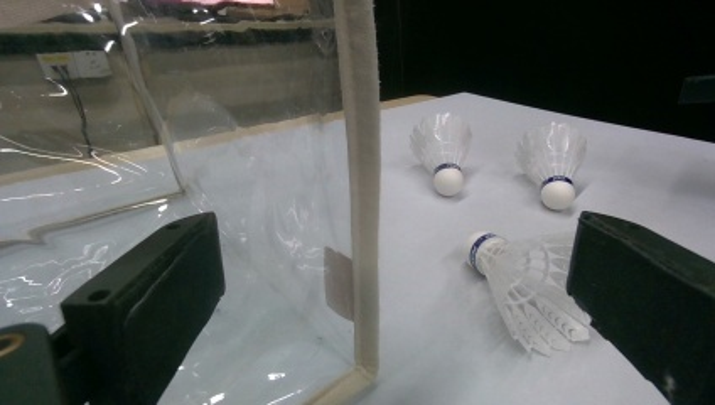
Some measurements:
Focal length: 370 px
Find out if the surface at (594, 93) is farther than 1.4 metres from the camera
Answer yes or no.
No.
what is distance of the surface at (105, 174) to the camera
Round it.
0.35 metres.
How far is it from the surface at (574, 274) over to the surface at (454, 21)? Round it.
1.21 metres.
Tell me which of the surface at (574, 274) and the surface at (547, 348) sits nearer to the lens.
The surface at (574, 274).
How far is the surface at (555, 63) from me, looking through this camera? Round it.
0.83 metres.
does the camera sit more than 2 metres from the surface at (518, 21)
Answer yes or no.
No.
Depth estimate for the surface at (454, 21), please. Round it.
1.13 metres.
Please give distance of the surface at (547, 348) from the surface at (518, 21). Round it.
0.95 metres.
